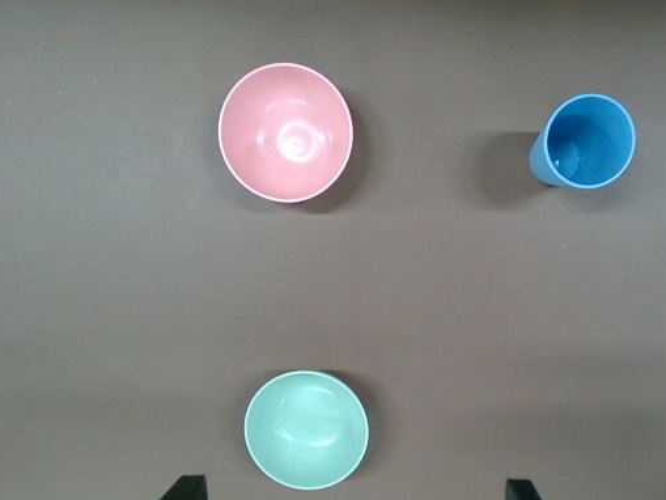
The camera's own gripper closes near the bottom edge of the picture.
Input: need to line the fingers up with the green bowl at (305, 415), which way, left or right?
Output: Left.
Input: Please estimate how far the green bowl lies ahead of the gripper tips along its pointing axis.
Output: About 16.4 inches.
